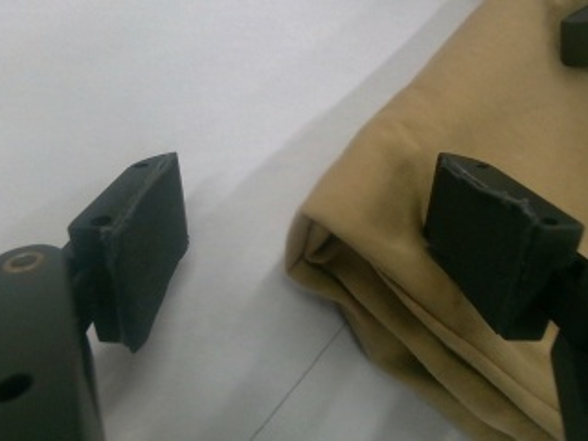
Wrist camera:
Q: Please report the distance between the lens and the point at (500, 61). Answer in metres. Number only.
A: 0.153
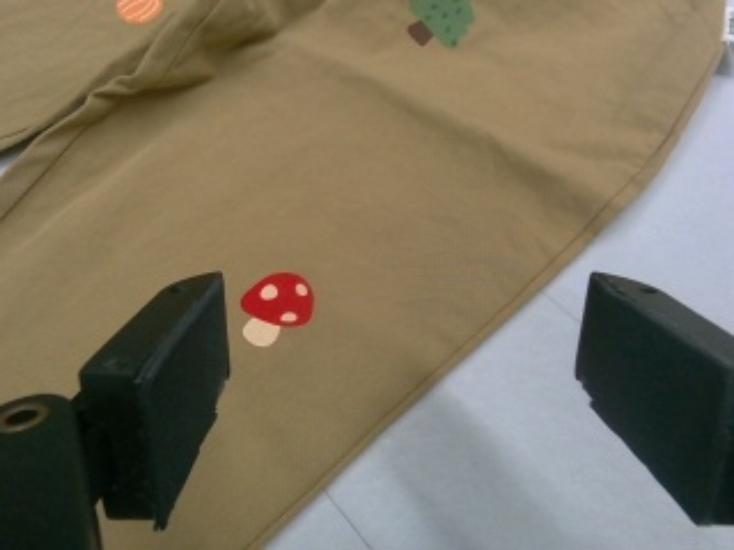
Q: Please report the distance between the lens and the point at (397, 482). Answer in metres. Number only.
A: 0.136
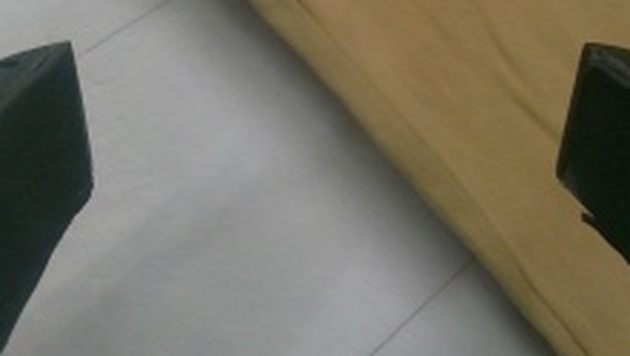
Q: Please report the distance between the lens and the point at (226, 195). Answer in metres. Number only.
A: 0.133
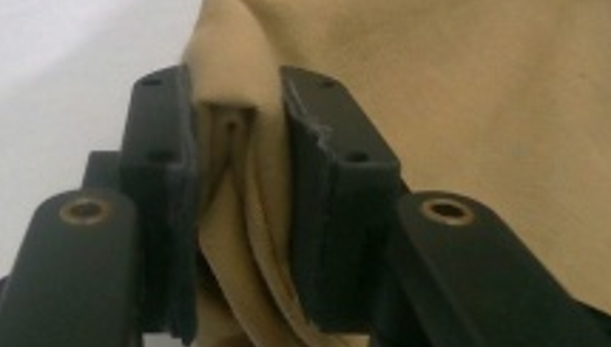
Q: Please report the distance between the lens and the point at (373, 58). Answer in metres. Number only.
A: 0.137
